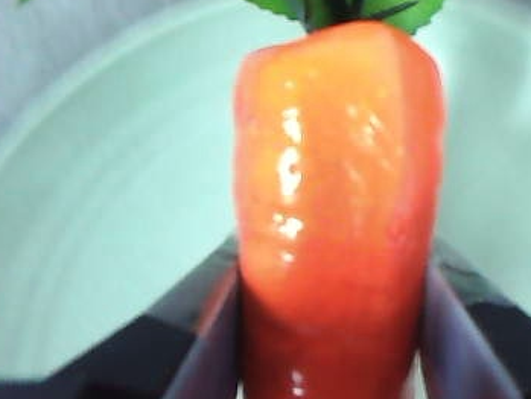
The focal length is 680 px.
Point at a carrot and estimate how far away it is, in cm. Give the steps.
Position in the image: (340, 113)
Edges: (239, 254), (428, 254)
Size in the image = 428 − 239 = 189 px
Real size ≈ 3.1 cm
Depth = focal length × real size ÷ size in the image = 680 × 3.1 ÷ 189 = 11.2 cm
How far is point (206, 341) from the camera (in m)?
0.094
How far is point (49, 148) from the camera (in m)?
0.232
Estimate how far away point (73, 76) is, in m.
0.242
